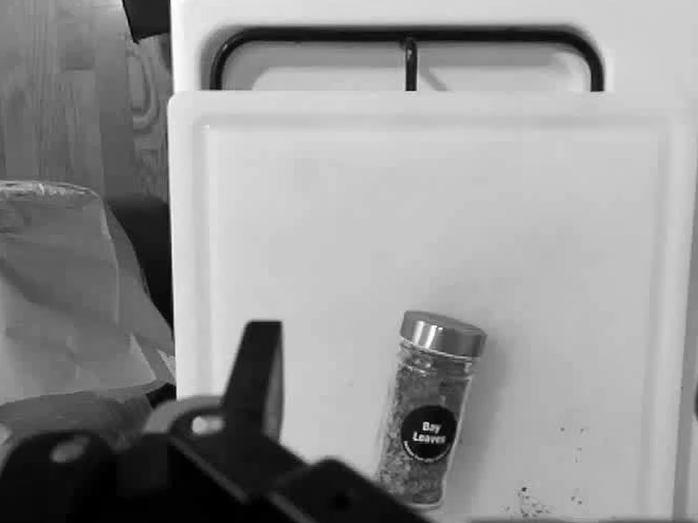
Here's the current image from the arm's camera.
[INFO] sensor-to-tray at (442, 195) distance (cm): 42.7
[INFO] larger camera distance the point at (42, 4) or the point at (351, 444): point at (42, 4)
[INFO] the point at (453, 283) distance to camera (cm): 43.3
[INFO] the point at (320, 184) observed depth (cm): 42.4
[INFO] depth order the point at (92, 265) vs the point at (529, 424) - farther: point at (92, 265)
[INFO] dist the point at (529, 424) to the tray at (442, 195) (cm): 14.1
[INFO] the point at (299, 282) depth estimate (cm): 43.0
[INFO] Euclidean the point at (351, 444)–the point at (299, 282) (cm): 9.8
